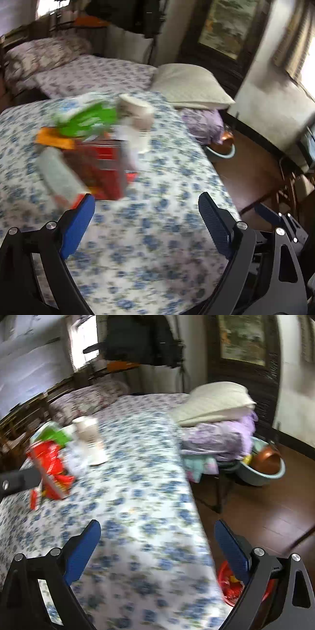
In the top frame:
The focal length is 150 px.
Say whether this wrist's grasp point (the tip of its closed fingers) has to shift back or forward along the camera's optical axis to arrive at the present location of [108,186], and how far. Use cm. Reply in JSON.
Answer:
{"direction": "forward", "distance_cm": 3.6}

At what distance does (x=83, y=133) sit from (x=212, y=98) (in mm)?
522

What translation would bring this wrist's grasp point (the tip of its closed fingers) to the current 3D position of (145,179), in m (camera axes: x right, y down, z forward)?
(-0.009, 0.001, 0.102)

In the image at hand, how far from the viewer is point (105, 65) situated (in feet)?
3.267

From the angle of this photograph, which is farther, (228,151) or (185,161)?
(228,151)

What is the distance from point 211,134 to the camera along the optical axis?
1.824 ft

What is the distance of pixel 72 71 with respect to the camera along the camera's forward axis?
2.804 feet

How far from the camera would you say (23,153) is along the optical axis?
0.619 ft

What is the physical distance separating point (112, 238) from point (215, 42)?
1351 millimetres

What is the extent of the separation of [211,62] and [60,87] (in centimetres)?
111.2

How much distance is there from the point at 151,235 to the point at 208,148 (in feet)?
2.640

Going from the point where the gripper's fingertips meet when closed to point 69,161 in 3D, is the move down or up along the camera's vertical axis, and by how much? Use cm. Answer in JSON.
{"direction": "up", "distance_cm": 2.7}

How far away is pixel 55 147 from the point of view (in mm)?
174

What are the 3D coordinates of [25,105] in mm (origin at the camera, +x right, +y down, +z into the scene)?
(-337, -133, 252)

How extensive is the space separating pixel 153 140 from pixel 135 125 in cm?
7.9

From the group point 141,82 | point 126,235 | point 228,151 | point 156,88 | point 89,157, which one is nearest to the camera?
point 89,157

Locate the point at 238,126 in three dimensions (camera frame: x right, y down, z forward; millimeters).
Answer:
(919, -347, 1471)

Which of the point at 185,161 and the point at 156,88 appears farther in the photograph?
the point at 156,88

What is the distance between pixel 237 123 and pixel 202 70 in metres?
0.915

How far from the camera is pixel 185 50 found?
3.232ft

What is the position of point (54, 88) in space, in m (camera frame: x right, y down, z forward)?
(-0.582, -0.392, 0.634)

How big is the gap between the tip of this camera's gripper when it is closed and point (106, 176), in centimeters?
5.1

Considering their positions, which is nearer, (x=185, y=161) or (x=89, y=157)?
(x=89, y=157)

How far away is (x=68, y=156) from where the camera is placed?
0.181 meters

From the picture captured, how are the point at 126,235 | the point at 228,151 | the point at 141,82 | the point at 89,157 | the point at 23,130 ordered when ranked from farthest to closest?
the point at 228,151, the point at 141,82, the point at 23,130, the point at 126,235, the point at 89,157

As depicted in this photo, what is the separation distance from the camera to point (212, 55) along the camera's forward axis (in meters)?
0.946

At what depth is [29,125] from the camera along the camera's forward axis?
227 millimetres
